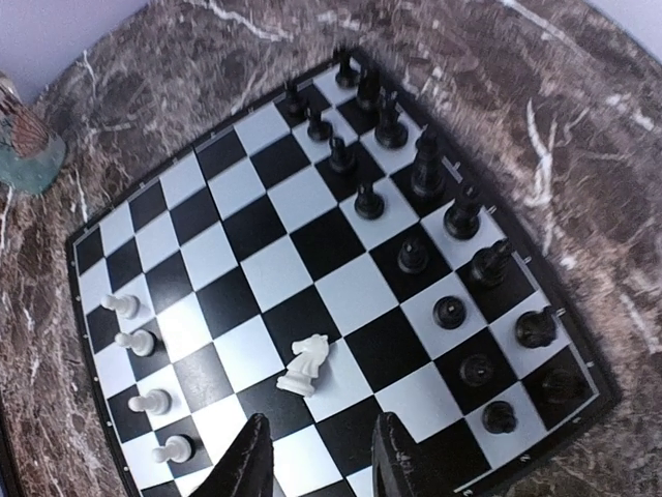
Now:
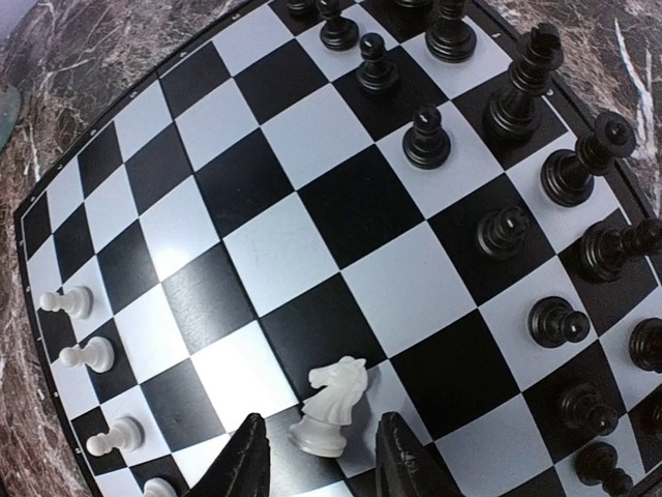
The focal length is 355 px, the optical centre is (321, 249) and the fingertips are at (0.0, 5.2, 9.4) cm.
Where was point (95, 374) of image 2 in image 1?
[136, 357]
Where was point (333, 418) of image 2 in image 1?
[305, 371]
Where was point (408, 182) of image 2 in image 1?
[357, 228]
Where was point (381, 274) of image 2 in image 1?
[339, 285]
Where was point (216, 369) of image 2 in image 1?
[231, 347]
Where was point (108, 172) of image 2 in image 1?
[154, 215]
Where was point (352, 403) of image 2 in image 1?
[318, 363]
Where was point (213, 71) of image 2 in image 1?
[235, 151]
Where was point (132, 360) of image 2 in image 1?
[168, 347]
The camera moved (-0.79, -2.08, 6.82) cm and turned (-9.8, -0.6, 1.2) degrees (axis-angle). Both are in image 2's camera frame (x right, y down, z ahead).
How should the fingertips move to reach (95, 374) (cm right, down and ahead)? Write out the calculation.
Match in image 1: (136, 357)
Lens distortion: large, but it mostly cancels out here
Without the rotation = (136, 357) rotated by (9.8, 0.6, -1.2) degrees = (149, 297)
Parallax in y = 297 - 374 = -77 px
Pixels from centre = 297 - 249 = 48 px
Depth = (focal length * move down - pixels from centre * move ahead) / parallax = (355 * (-2.08) - 48 * 6.82) / (-77) = (-738.4 - 327.36) / (-77) = -1065.76 / (-77) = 13.8 cm
Right of the camera ≈ -10.7 cm
Down from the camera ≈ 5.9 cm
Offset = (right, down, depth) - fingertips = (-10.7, 5.9, 13.8) - (0.0, 5.2, 9.4) = (-10.7, 0.7, 4.4) cm
Between the fingers? no
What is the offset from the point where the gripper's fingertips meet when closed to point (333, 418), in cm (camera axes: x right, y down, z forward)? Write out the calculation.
Match in image 1: (305, 371)
Lens distortion: large, but it mostly cancels out here
Without the rotation = (305, 371) rotated by (9.8, 0.6, -1.2) degrees = (311, 307)
Parallax in y = 307 - 418 = -111 px
Pixels from centre = 307 - 249 = 58 px
Depth = (focal length * move down - pixels from centre * move ahead) / parallax = (355 * (-2.08) - 58 * 6.82) / (-111) = (-738.4 - 395.56) / (-111) = -1133.96 / (-111) = 10.2 cm
Right of the camera ≈ 0.4 cm
Down from the camera ≈ 5.3 cm
Offset = (right, down, depth) - fingertips = (0.4, 5.3, 10.2) - (0.0, 5.2, 9.4) = (0.4, 0.1, 0.8) cm
Between the fingers? maybe
